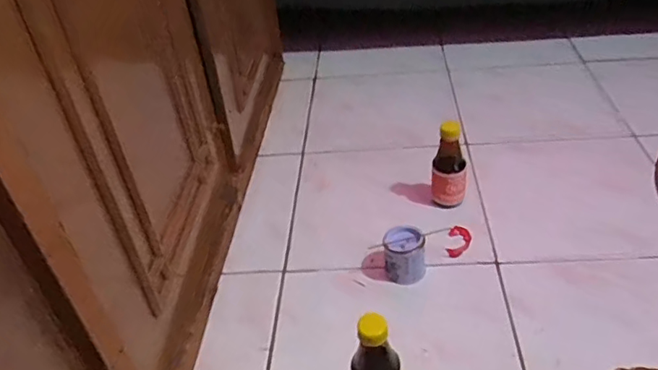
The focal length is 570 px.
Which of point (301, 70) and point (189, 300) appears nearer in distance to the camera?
point (189, 300)

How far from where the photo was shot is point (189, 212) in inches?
31.79

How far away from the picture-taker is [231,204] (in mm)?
922

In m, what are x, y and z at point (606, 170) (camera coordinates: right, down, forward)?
(0.469, -0.024, 0.934)

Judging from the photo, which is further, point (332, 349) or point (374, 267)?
point (374, 267)

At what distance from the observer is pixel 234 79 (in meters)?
1.048

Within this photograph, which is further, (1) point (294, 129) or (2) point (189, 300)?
(1) point (294, 129)

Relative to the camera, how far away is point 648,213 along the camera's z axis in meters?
0.856

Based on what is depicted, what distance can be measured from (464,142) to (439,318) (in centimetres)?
44.7

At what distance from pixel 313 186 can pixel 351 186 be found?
0.227ft

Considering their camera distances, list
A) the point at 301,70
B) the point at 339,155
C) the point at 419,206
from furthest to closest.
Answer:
the point at 301,70 > the point at 339,155 > the point at 419,206

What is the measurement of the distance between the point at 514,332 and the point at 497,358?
4.6 centimetres

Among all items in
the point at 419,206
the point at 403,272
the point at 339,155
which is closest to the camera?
the point at 403,272

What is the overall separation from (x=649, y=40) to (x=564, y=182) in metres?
0.817

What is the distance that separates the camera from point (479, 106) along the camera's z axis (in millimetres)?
1198

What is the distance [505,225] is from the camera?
0.843m

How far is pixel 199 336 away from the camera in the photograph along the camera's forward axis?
73.8 cm

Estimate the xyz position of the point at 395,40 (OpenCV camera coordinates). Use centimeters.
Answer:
(22.9, -50.2, 194.1)

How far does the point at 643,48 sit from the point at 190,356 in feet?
4.351

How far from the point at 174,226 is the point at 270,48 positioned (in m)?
0.735

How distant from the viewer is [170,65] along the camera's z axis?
757 millimetres

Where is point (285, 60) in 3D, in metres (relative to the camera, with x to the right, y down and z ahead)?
(-0.111, -0.325, 1.475)

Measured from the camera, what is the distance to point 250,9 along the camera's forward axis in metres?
1.307
